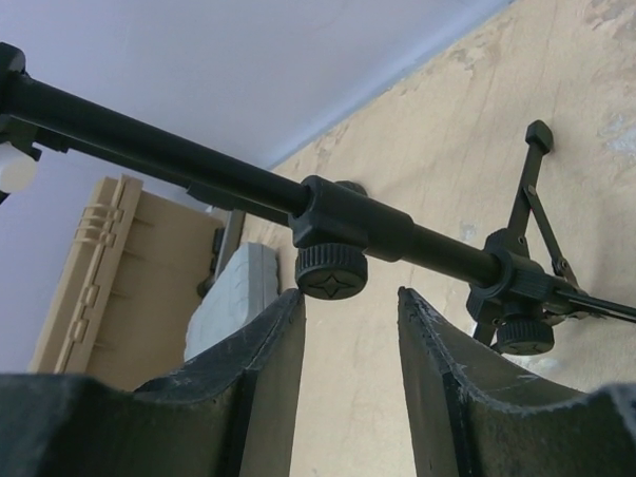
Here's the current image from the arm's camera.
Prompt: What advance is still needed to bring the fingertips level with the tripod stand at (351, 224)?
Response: The gripper's remaining advance to be level with the tripod stand at (351, 224) is 0.018 meters.

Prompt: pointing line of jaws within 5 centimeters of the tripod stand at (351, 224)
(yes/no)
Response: Yes.

